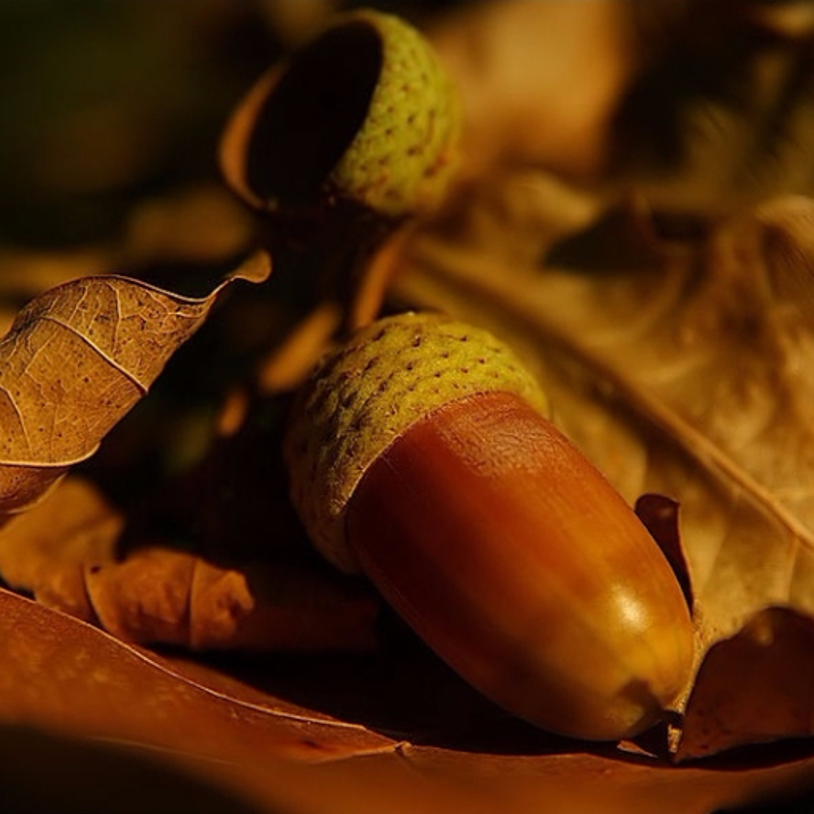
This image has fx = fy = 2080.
### how long is the acorn near x=486, y=529 actually, not in the image
Answer in centimetres.
The physical length of the acorn near x=486, y=529 comes to roughly 3.0 centimeters.

### Estimate how far the acorn near x=486, y=529 lies from the curled leaf near x=172, y=586 in the physical scene. Answer in centimetres.
The Euclidean distance from the curled leaf near x=172, y=586 to the acorn near x=486, y=529 measures 2.2 centimeters.

### Any idea how wide the acorn near x=486, y=529 is? Answer in centimetres.
The real width of the acorn near x=486, y=529 is roughly 1.5 centimeters.

